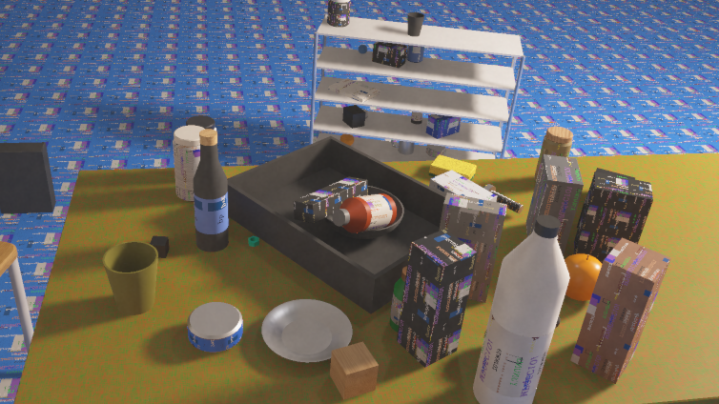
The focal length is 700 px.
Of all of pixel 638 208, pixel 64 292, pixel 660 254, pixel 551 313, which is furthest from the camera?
pixel 638 208

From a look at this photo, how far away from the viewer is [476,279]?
121.3 centimetres

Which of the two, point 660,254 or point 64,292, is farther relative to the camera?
point 64,292

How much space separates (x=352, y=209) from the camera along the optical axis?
1244 mm

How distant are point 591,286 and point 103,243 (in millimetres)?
873

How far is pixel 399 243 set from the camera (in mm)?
1357

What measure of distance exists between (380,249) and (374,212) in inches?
3.96

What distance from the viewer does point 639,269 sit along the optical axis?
39.87 inches

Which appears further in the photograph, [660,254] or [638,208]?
[638,208]

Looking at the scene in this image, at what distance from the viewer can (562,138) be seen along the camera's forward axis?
59.71 inches

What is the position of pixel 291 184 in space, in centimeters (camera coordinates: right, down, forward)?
(-14.6, -3.8, 150.8)

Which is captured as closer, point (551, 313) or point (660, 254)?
point (551, 313)

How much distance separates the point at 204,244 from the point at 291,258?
161 mm

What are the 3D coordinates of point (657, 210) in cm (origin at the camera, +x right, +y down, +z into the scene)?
(64.4, 1.7, 154.4)

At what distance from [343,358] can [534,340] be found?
10.63 inches

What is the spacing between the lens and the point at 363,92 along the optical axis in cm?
288.3

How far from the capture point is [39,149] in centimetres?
260.3

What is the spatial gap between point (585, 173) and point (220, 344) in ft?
3.220

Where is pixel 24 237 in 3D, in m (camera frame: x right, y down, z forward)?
(-1.250, 0.134, 2.595)

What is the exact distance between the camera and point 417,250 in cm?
102.3

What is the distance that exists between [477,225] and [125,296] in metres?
0.576

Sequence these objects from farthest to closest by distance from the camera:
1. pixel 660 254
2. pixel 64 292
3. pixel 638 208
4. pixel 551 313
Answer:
pixel 638 208
pixel 64 292
pixel 660 254
pixel 551 313

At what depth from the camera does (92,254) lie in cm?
125.7
